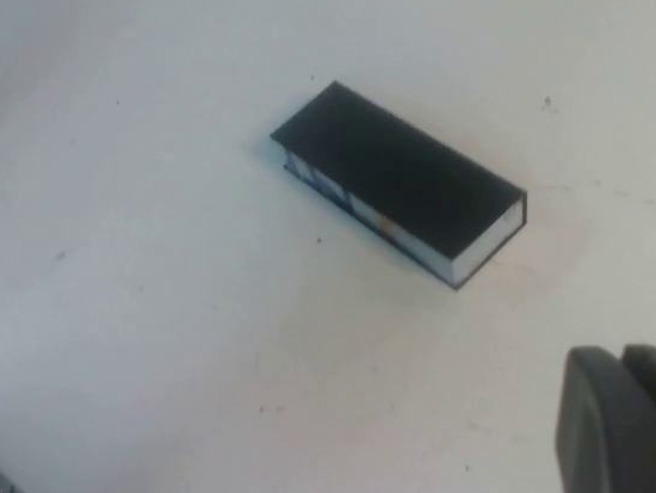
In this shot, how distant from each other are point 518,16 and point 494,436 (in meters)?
0.344

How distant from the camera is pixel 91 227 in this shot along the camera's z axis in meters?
0.554

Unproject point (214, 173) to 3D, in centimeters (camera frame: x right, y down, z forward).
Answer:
(-8.6, -5.5, 55.4)

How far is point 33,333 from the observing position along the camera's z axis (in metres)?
0.511

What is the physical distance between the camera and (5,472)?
1.487 feet

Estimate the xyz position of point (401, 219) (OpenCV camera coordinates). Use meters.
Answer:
(0.046, -0.017, 0.457)

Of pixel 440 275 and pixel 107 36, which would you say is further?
pixel 107 36

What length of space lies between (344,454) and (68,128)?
383 mm

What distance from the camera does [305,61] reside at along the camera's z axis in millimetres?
600

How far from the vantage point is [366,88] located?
570 millimetres

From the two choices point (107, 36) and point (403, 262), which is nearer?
point (403, 262)

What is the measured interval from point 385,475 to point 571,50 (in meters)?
0.346

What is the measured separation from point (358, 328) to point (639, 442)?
0.367m

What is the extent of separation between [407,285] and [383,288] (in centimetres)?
1.5

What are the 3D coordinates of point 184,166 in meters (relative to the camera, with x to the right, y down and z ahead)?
(-0.111, -0.062, 0.566)

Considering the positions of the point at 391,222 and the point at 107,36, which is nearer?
the point at 391,222

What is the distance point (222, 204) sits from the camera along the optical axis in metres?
0.536

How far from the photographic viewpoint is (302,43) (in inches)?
24.15

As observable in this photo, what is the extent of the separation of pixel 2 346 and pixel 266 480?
0.225 m

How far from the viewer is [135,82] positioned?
63.7 centimetres

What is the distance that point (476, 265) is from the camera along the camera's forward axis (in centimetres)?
45.3
